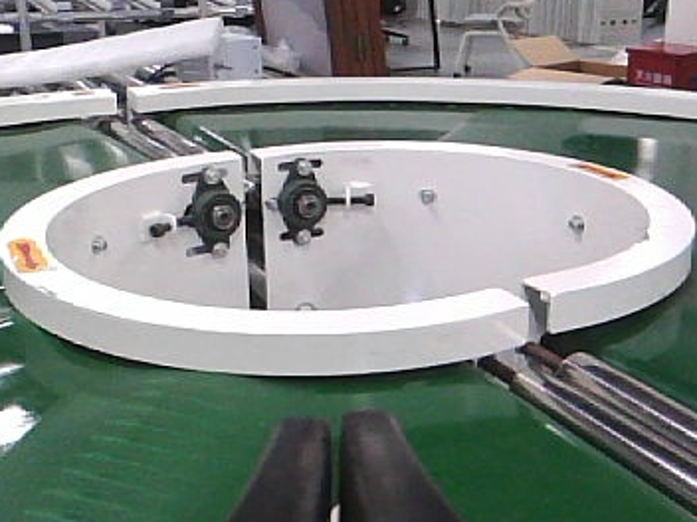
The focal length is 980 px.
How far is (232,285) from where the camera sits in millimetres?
1162

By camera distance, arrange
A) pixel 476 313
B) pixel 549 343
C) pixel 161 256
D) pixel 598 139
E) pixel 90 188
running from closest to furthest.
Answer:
pixel 476 313
pixel 549 343
pixel 90 188
pixel 161 256
pixel 598 139

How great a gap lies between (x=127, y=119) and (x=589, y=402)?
3.623ft

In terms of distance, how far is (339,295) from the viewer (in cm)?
122.0

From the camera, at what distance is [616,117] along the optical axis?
5.110 ft

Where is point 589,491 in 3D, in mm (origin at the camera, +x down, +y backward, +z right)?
(127, -545, 132)

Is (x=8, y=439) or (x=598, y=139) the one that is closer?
(x=8, y=439)

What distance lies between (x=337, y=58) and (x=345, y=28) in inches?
2.60

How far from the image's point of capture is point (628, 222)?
95.6 cm

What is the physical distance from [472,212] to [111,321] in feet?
1.904

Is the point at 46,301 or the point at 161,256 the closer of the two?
the point at 46,301

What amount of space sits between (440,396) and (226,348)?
5.79 inches

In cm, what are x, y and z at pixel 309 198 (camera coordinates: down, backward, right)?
(-7.5, -116.7, -4.5)

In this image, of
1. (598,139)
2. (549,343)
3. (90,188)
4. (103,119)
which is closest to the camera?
(549,343)

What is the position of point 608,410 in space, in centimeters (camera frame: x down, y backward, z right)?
(9.6, -63.6, 16.7)

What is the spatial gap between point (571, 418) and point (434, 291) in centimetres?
56.2

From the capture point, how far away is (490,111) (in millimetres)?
1631

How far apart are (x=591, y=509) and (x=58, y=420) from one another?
32.6cm

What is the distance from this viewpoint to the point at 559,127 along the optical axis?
1502 millimetres

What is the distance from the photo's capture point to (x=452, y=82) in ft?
5.691

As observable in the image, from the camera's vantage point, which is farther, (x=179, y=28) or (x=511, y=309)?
(x=179, y=28)

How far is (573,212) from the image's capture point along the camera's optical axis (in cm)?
107.7

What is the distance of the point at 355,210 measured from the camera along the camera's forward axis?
119.3 cm
